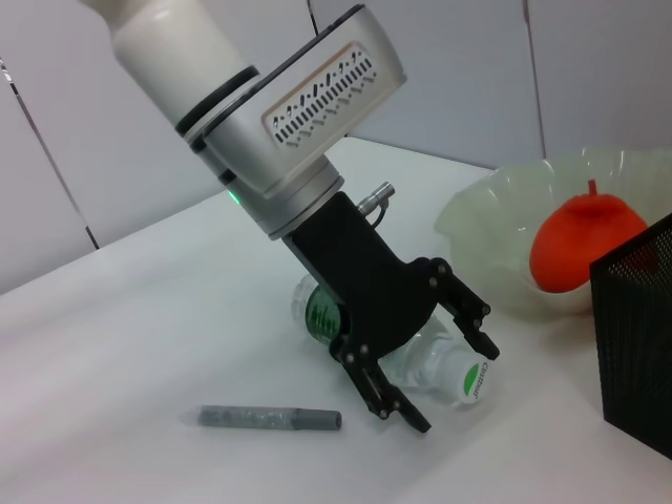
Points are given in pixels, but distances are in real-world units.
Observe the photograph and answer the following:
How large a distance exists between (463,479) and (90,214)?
2.139 ft

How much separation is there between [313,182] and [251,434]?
0.675ft

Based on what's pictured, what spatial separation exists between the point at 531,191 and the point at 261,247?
0.301 metres

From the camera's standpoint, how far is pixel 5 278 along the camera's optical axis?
819mm

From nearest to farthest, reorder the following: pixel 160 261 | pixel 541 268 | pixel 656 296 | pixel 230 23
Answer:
pixel 656 296 < pixel 541 268 < pixel 160 261 < pixel 230 23

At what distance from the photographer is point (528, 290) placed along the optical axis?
448 mm

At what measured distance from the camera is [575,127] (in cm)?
61.4

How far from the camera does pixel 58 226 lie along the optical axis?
2.733 feet

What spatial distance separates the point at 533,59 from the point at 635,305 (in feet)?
1.209

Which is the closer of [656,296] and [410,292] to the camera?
[656,296]

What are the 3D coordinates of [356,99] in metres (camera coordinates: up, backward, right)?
(0.077, -0.316, 0.007)

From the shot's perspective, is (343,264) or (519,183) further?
(519,183)

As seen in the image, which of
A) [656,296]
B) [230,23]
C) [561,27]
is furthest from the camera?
[230,23]

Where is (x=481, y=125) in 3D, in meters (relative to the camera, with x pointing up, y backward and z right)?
(0.145, -0.724, 0.157)

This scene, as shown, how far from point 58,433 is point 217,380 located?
13.2cm

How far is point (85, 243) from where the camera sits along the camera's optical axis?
857mm

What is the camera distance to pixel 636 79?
0.536 meters

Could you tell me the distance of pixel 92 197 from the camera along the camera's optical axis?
0.846m

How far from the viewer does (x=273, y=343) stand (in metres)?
0.546

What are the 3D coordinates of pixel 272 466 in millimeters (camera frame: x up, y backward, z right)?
(-141, -421, -46)

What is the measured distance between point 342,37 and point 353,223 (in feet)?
0.327

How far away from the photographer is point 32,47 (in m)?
0.763
